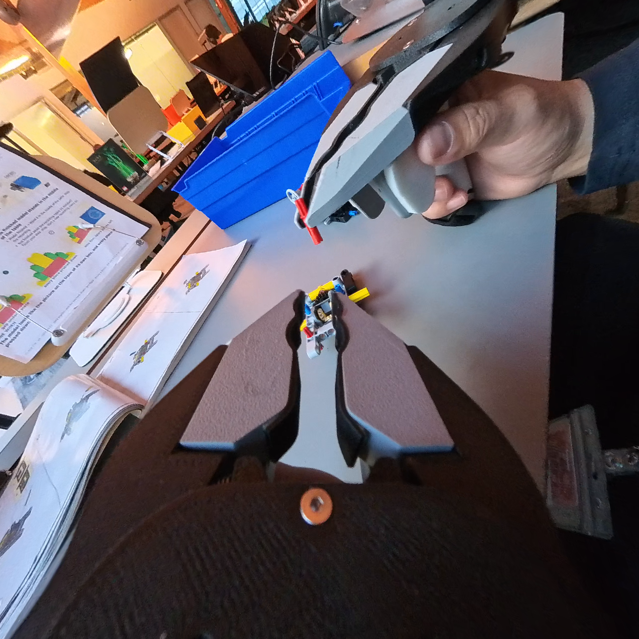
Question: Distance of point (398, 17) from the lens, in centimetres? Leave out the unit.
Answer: 43.7

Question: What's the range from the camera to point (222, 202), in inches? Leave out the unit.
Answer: 18.3

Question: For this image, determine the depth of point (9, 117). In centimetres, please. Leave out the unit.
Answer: 464.6

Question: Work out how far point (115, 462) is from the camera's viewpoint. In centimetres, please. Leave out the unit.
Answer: 6.0

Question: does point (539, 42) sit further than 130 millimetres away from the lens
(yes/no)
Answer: yes

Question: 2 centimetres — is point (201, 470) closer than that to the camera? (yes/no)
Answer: no

